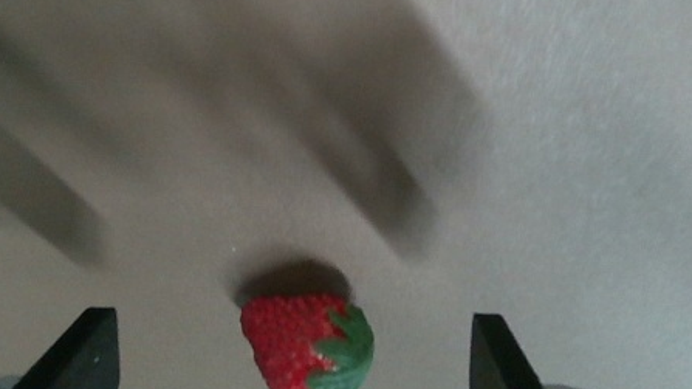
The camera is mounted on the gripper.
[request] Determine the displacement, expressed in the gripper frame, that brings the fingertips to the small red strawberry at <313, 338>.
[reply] 5 millimetres right, 3 millimetres up and 1 millimetre back in the hand's frame.
